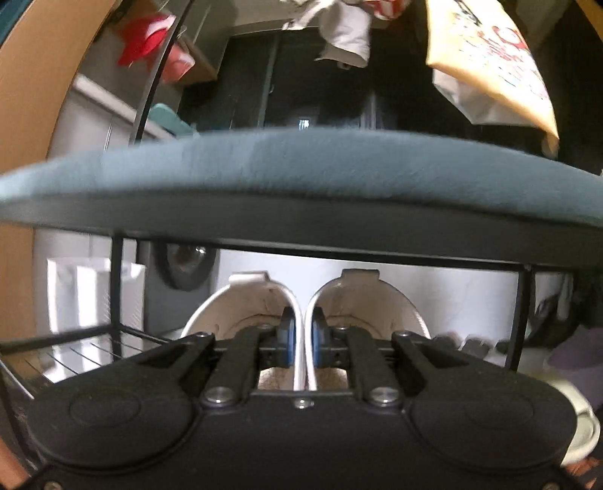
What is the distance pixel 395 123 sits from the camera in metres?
1.639

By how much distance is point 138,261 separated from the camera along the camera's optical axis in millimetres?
1033

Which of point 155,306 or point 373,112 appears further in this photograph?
point 373,112

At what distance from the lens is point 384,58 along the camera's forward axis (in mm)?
1644

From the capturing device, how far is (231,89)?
1798 millimetres

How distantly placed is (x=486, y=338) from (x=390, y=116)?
59.17 inches

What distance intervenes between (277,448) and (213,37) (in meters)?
2.316

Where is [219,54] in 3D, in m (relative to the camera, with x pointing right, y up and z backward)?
(-0.649, 1.505, -1.741)

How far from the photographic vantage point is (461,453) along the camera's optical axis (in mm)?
34

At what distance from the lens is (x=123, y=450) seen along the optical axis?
0.033m

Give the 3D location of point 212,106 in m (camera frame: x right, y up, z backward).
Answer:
(-0.661, 1.037, -1.801)

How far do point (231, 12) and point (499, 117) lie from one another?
7.759 feet

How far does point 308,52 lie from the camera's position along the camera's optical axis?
1.758m

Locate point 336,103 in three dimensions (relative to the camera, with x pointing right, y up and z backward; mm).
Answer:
(225, 969, -1715)

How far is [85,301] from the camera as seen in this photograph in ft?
1.844

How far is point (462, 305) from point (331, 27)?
1.683 meters

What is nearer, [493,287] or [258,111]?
[493,287]

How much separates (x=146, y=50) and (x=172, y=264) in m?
1.050

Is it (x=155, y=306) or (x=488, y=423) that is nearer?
(x=488, y=423)

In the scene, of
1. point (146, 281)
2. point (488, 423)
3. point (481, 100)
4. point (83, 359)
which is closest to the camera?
point (488, 423)

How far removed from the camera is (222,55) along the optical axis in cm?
179.9

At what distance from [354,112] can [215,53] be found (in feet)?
3.780

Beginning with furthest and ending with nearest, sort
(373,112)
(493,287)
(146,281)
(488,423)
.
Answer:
(373,112) → (493,287) → (146,281) → (488,423)
